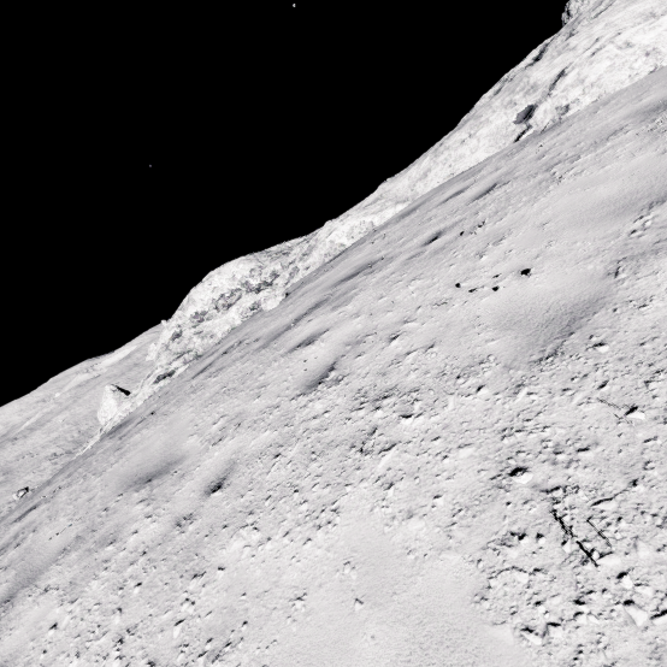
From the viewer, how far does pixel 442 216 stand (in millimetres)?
6316

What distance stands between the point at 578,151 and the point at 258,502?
5.68m

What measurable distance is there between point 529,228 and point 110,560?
204 inches

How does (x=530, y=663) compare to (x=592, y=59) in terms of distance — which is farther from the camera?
(x=592, y=59)

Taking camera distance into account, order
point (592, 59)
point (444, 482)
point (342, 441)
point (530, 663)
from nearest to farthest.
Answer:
point (530, 663)
point (444, 482)
point (342, 441)
point (592, 59)

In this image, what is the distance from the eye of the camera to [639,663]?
1.32 m

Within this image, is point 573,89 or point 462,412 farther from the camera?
point 573,89

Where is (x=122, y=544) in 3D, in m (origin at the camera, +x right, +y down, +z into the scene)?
(-2.01, 2.00, 3.59)

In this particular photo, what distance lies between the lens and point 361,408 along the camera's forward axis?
10.5ft

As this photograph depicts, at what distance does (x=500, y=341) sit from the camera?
2.92 meters

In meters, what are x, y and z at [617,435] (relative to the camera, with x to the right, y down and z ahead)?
(1.38, 0.49, 1.94)

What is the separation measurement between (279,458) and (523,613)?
2.11 m

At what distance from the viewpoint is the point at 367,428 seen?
9.79ft

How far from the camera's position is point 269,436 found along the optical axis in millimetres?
3674

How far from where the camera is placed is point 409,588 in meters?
1.90

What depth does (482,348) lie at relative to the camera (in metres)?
2.97

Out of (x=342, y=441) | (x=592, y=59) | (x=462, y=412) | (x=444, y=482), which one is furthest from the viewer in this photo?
(x=592, y=59)

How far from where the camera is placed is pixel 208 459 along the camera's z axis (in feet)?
13.0

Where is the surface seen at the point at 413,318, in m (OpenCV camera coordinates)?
(0.79, -0.15, 3.89)

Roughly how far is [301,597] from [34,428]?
84500mm

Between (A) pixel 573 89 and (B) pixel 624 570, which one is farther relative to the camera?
(A) pixel 573 89

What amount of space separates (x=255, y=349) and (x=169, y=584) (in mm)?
3628

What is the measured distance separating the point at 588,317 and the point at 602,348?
0.33m
